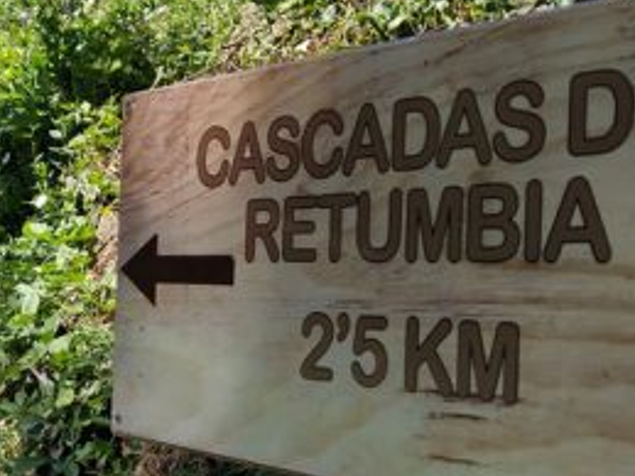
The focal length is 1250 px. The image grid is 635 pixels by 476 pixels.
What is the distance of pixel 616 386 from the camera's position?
4.01 feet

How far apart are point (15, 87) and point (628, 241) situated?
4.28 metres

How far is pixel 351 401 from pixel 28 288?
8.76 feet

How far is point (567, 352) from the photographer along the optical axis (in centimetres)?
127

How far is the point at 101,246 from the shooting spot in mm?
4334

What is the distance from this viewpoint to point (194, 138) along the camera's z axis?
177 cm

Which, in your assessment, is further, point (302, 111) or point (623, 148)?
point (302, 111)

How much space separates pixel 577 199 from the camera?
4.19 ft

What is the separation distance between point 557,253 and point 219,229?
22.3 inches

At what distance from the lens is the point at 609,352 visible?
48.5 inches

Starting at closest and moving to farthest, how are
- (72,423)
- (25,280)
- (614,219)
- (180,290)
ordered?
(614,219), (180,290), (72,423), (25,280)

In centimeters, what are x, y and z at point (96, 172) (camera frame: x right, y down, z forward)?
(-82, -24, 458)

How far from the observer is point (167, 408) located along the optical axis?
1769mm

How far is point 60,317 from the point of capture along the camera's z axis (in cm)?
391

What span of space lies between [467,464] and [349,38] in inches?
129

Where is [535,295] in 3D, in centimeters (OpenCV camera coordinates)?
(21, 6, 130)

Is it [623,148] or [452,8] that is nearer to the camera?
[623,148]

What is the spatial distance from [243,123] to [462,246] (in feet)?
1.41

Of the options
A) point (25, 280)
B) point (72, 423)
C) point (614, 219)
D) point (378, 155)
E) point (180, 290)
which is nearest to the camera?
point (614, 219)

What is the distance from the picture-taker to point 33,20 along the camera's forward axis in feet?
18.2

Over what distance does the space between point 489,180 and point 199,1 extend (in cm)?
442

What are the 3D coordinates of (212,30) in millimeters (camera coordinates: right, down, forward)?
(-450, -887, 5319)
